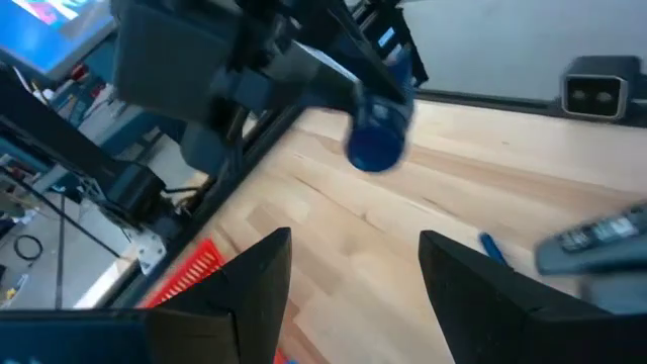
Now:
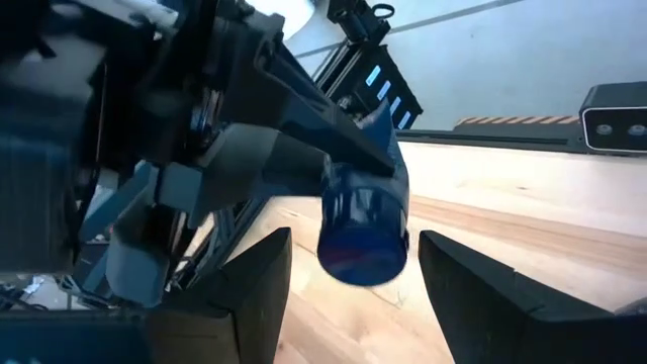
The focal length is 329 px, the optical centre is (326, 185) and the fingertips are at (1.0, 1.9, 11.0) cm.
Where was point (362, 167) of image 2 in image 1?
[382, 93]
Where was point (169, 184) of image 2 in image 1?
[243, 85]
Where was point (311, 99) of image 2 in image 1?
[353, 36]
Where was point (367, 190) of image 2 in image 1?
[384, 108]
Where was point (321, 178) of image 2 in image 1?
[351, 95]
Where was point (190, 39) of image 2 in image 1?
out of view
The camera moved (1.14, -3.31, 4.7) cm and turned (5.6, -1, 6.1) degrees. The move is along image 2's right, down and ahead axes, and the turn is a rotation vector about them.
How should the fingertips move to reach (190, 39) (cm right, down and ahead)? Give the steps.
Match in image 1: out of view, so can't triangulate
Depth by eye: about 10.8 cm
Right of the camera = (x - centre x) * depth / focal length = (190 - 326) * 10.8 / 329 = -4.5 cm
Down from the camera = (y - centre y) * depth / focal length = (39 - 185) * 10.8 / 329 = -4.8 cm
Offset = (right, down, depth) - fingertips = (-4.5, -4.8, 10.8) - (1.0, 1.9, 11.0) = (-5.5, -6.7, -0.2) cm
Would the fingertips close on that exact spot? no
